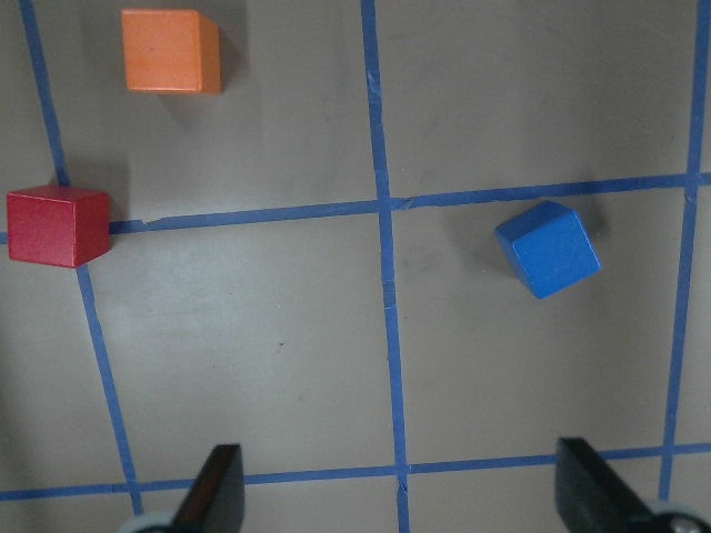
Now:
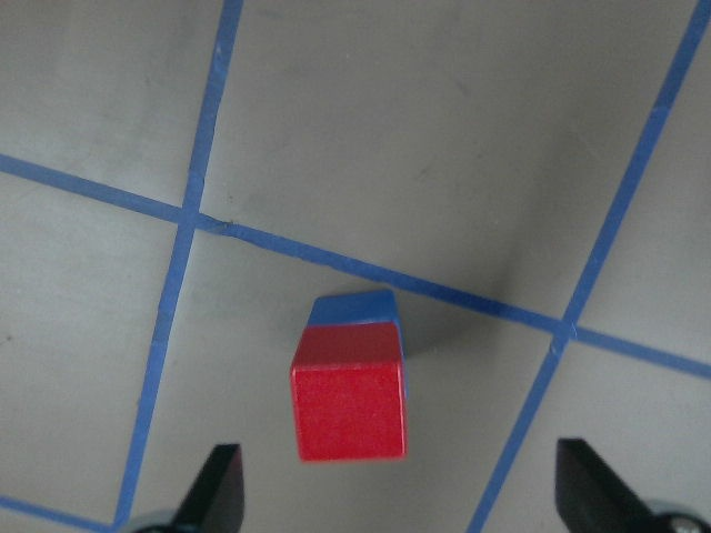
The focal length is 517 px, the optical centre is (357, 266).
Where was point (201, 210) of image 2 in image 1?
[391, 195]
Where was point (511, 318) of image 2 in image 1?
[648, 186]
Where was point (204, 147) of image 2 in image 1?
[380, 149]
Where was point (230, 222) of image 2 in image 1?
[415, 196]
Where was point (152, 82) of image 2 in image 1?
[330, 118]
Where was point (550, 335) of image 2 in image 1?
[682, 189]
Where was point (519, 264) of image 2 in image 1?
[639, 143]
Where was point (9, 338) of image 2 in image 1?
[281, 344]
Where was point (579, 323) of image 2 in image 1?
[701, 170]
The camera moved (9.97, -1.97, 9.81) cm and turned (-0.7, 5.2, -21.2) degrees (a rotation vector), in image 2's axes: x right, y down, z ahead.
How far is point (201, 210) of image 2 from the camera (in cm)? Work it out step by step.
In image 1: (391, 195)
Lens distortion: small
With the camera's turn undone = (391, 195) rotated by (0.7, -5.2, 21.2) degrees = (370, 197)
Disparity in x = 370 - 201 = 169 px
Pixels from centre = 370 - 357 = 13 px
Depth = (focal length * move right - pixels from centre * move ahead) / disparity = (517 * 9.97 - 13 * 9.81) / 169 = (5154.49 - 127.53) / 169 = 5026.96 / 169 = 29.7 cm
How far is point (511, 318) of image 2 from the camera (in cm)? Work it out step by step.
In image 1: (648, 186)
Lens distortion: small
With the camera's turn undone = (648, 186) rotated by (0.7, -5.2, 21.2) degrees = (600, 281)
Disparity in x = 600 - 511 = 89 px
Pixels from centre = 600 - 357 = 243 px
Depth = (focal length * move right - pixels from centre * move ahead) / disparity = (517 * 9.97 - 243 * 9.81) / 89 = (5154.49 - 2383.83) / 89 = 2770.66 / 89 = 31.1 cm
